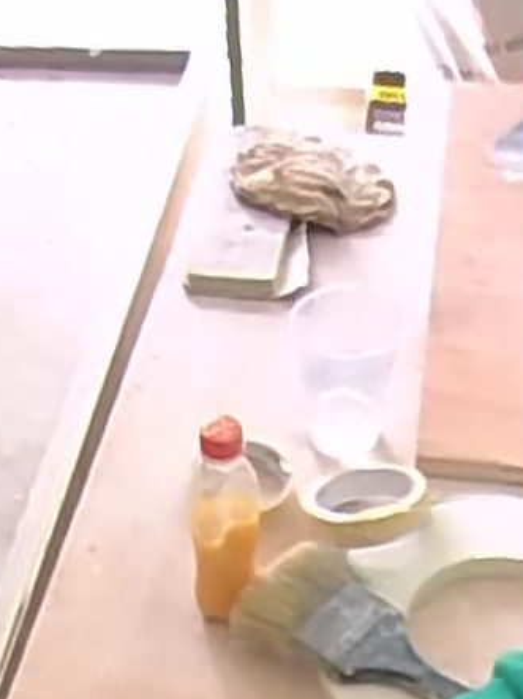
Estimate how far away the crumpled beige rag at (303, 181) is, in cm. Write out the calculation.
Edge pixels: (230, 161), (396, 207)
Actual size ≈ 18.5 cm
Apparent size = √((396 - 230)² + (207 - 161)²) = 172 px
Focal length ≈ 1240 px
Distance = focal length × actual size / apparent size = 1240 × 18.5 / 172 = 133.4 cm
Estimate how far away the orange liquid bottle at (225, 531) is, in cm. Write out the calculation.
Edge pixels: (224, 415), (224, 623)
Actual size ≈ 14.8 cm
Apparent size = 623 - 415 = 208 px
Distance = focal length × actual size / apparent size = 1240 × 14.8 / 208 = 88.2 cm
